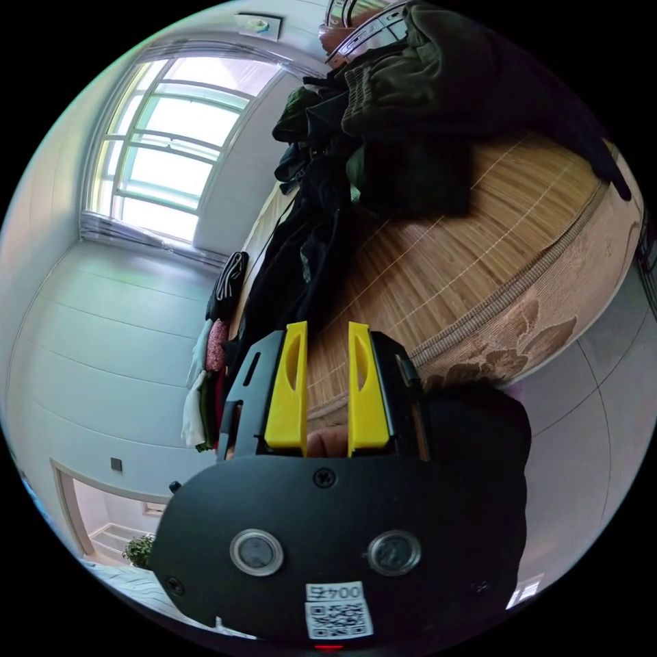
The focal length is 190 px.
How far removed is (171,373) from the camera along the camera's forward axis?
1664mm

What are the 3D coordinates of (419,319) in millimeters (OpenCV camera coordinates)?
(97, -16, 196)

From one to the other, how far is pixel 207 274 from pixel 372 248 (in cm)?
326.5

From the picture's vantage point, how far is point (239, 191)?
1873mm

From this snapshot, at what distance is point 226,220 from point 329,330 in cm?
281.0

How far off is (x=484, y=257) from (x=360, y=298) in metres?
0.174

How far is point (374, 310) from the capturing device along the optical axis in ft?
0.825

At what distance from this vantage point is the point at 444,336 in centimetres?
17.0

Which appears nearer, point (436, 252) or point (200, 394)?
point (436, 252)

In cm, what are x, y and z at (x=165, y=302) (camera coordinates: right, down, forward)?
(-222.2, -42.9, 199.6)

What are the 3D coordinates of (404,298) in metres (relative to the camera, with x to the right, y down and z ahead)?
(0.089, -0.042, 0.217)

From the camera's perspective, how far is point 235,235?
2362 millimetres

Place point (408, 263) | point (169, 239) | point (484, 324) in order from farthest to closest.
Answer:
point (169, 239), point (408, 263), point (484, 324)

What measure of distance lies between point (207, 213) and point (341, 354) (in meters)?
2.948

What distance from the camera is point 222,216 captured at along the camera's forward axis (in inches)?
82.30

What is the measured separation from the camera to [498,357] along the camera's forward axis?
160mm

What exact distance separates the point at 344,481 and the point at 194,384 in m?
1.277

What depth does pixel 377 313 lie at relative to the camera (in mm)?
246

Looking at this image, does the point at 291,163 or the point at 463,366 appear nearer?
the point at 463,366

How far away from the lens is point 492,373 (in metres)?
0.175

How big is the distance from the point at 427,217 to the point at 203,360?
4.259 feet

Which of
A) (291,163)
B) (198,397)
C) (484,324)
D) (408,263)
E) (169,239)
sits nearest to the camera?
(484,324)
